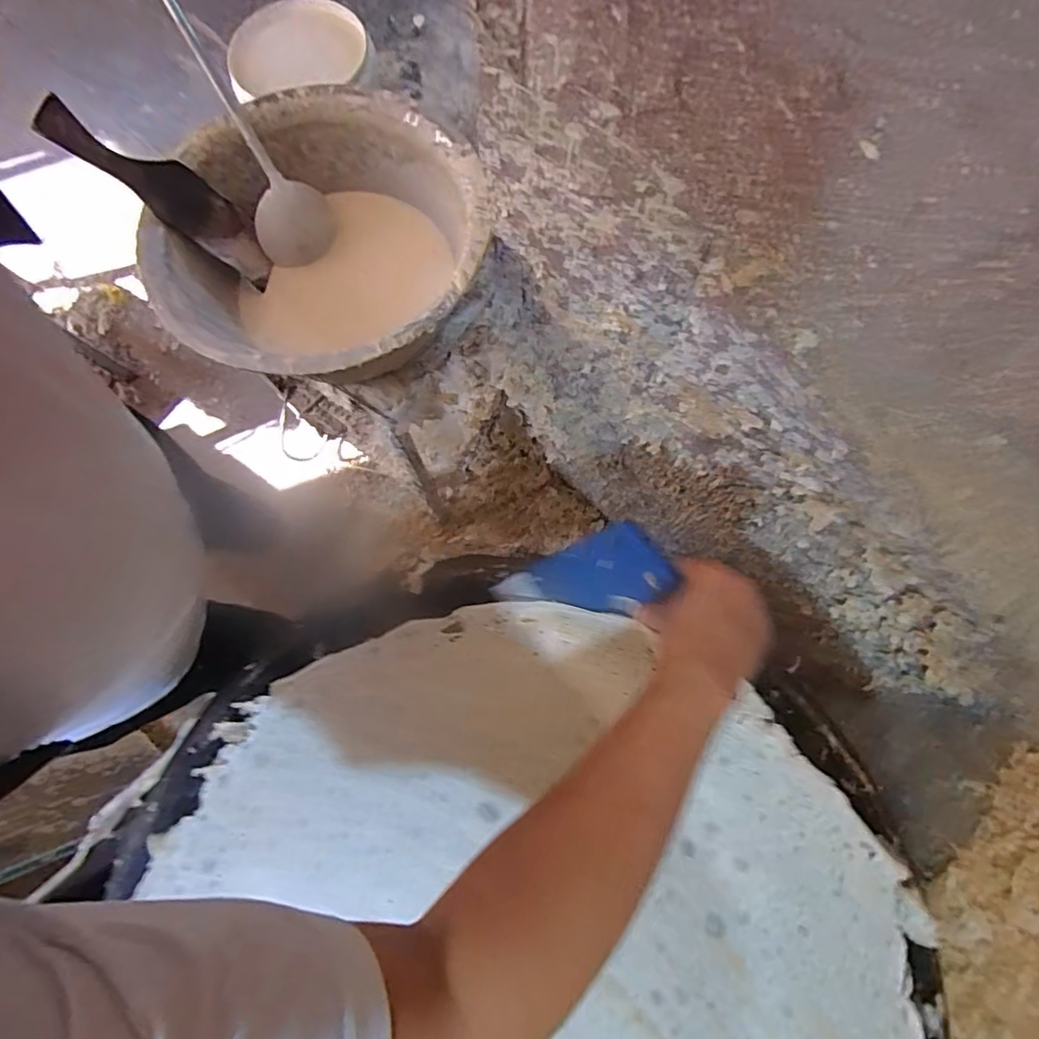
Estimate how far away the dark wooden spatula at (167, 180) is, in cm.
69.4
